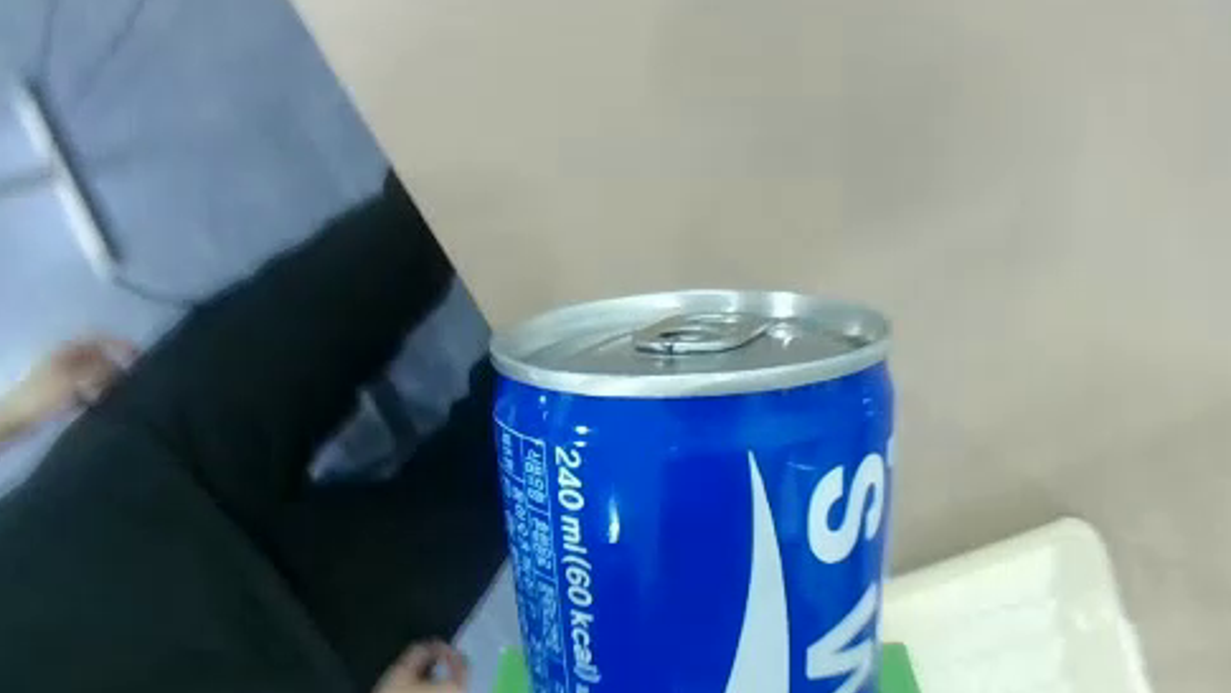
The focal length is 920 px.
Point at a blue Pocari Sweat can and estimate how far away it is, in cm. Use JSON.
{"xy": [694, 435], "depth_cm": 9.3}
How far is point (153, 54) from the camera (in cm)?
148.8
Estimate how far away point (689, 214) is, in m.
0.45
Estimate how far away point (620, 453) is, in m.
0.10
